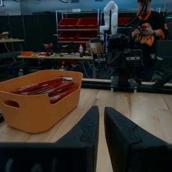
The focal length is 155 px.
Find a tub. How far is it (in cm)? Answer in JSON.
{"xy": [37, 102], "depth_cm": 38.5}
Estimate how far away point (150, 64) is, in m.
2.361
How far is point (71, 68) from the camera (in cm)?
348.6
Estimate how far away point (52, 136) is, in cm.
40.9
